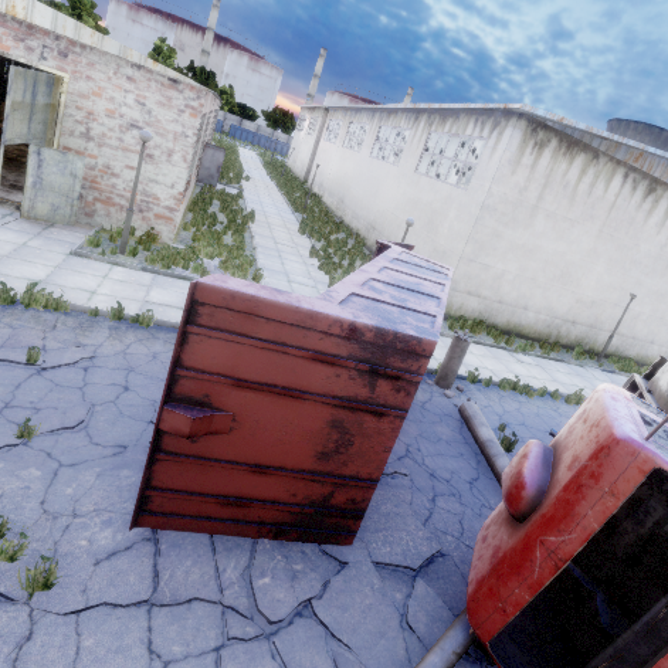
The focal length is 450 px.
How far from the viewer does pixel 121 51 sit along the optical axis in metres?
12.5

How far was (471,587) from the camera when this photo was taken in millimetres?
5340

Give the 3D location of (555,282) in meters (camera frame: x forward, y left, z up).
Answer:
(17.89, -9.23, 2.14)

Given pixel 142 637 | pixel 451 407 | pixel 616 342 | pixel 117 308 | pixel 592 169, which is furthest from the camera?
pixel 616 342

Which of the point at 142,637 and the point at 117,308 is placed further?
the point at 117,308

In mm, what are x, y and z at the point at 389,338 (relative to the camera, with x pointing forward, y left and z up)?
(4992, -632, -32)

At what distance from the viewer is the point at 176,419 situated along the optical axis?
16.3ft

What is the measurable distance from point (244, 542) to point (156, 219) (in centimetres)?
1191

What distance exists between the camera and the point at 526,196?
1589 cm

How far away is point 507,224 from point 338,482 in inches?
538

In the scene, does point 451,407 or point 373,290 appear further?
point 451,407

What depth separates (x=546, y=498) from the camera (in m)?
4.77

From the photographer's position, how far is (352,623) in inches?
210

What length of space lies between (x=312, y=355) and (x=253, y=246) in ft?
46.6

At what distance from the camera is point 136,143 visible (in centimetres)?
1386

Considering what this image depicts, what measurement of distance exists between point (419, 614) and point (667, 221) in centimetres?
1967

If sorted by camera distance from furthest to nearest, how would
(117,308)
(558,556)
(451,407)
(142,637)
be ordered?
1. (451,407)
2. (117,308)
3. (142,637)
4. (558,556)

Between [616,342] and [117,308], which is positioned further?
[616,342]

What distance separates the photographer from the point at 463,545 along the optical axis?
6.95m

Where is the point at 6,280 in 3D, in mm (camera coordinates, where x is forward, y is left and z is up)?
(10007, 6664, 1168)

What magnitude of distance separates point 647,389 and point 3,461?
11.3 metres

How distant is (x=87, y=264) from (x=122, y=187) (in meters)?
3.67

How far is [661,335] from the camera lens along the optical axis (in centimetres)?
2058
